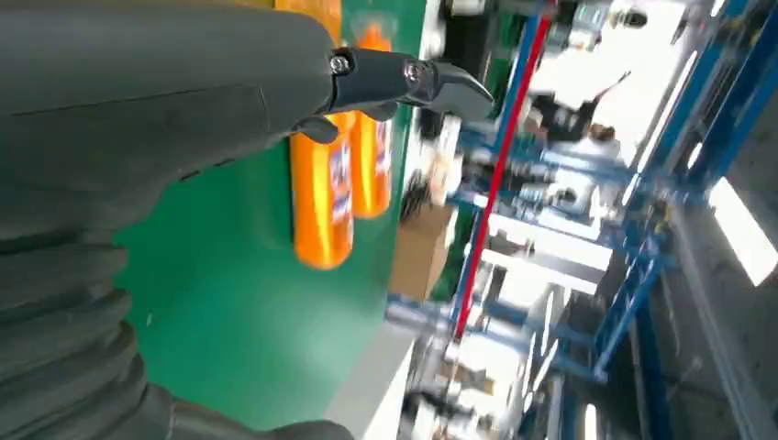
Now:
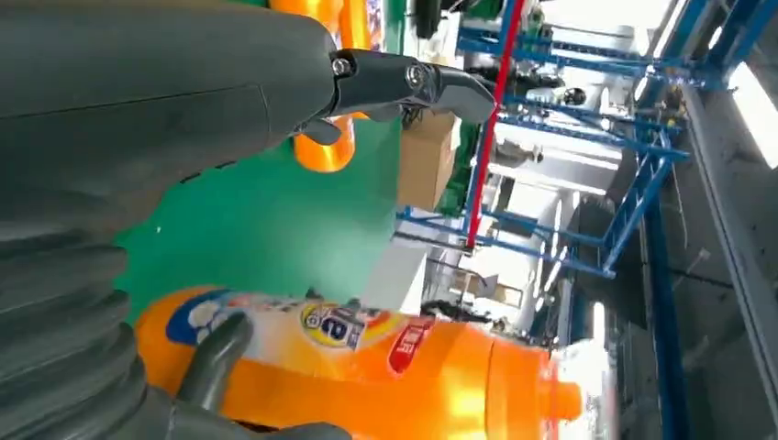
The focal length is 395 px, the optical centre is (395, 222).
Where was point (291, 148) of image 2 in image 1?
[291, 240]
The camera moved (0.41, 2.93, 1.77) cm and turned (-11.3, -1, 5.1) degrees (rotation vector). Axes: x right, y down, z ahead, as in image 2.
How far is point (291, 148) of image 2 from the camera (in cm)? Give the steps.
Match in image 1: (291, 240)
Lens distortion: small
Without the rotation = (291, 240) rotated by (11.3, 1, -5.1) degrees = (296, 171)
Parallax in y = 171 − 148 = 23 px
Pixels from centre = 171 − 222 = -51 px
Depth = (focal length × move down − pixels from centre × move ahead) / parallax = (395 × 2.93 − (-51) × 1.77) / 23 = (1157.35 − (-90.27)) / 23 = 1247.62 / 23 = 54.2 cm
